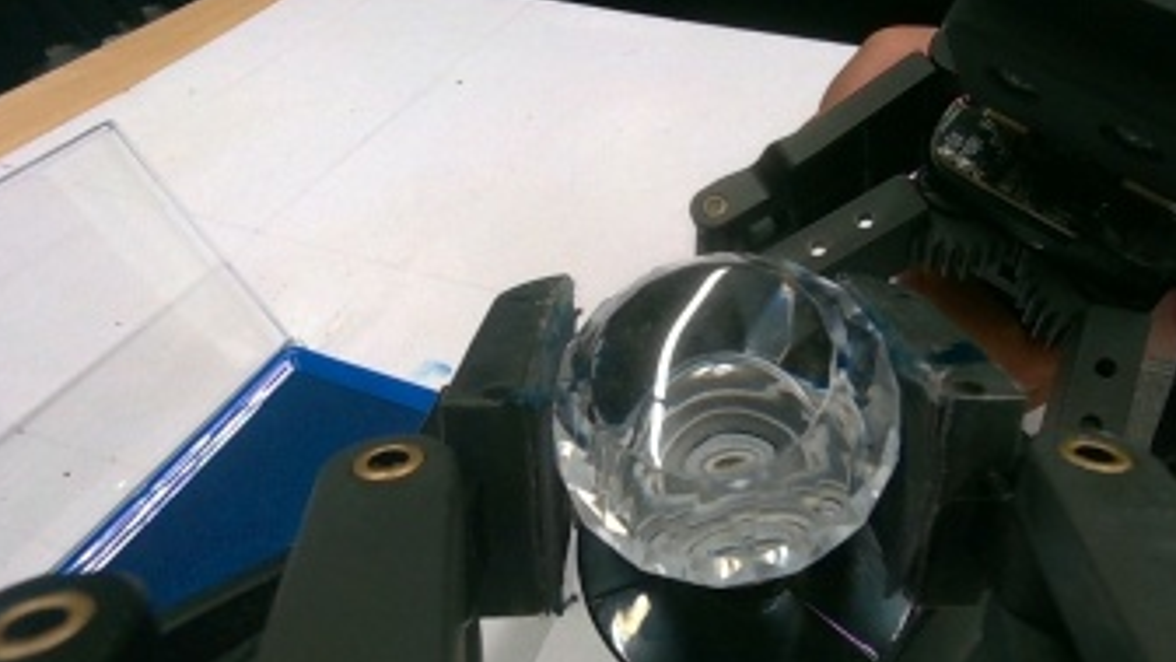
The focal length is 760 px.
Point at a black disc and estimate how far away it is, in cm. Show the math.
Pixel: (754, 656)
Edges: (600, 628), (897, 628)
Size in pixels = 897 - 600 = 297 px
True size: about 3.8 cm
Distance = focal length * true size / size in pixels = 760 * 3.8 / 297 = 9.7 cm
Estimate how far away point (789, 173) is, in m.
0.148
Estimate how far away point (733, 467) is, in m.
0.082
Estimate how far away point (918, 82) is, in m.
0.145
